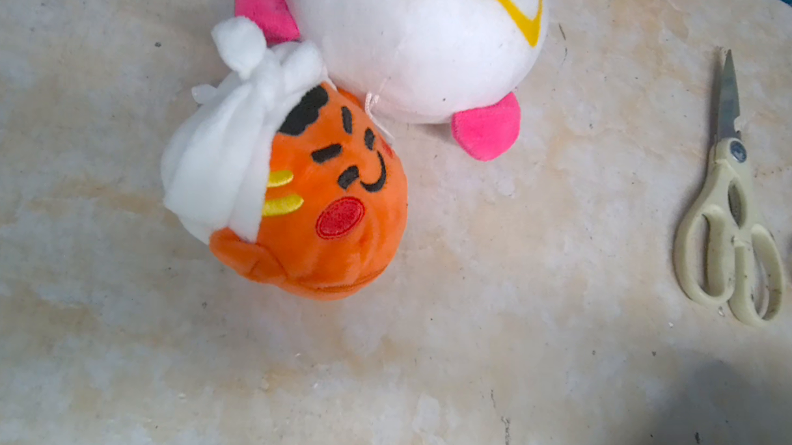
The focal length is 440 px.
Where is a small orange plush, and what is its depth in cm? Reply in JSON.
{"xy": [334, 207], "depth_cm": 15.4}
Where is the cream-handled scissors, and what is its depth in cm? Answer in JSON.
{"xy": [742, 250], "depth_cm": 28.5}
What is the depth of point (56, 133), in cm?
18.6
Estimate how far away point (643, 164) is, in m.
0.288
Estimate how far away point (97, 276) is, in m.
0.180
